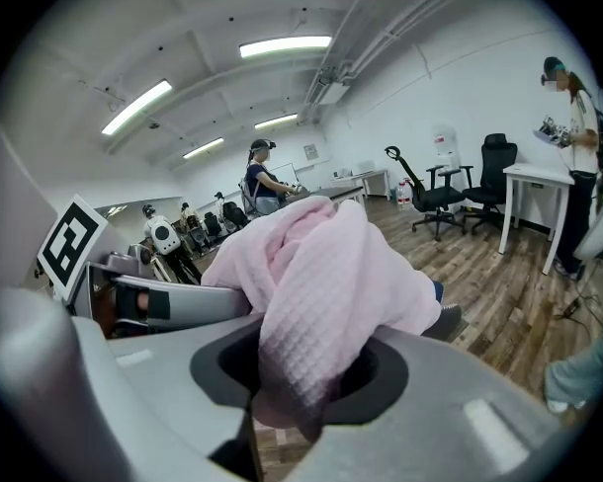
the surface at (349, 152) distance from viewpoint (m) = 3.8
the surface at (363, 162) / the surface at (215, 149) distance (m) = 4.6
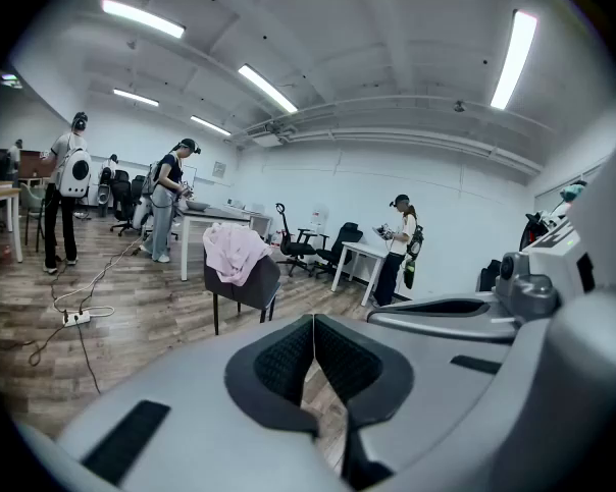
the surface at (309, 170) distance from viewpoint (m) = 3.4
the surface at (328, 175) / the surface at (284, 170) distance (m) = 1.4
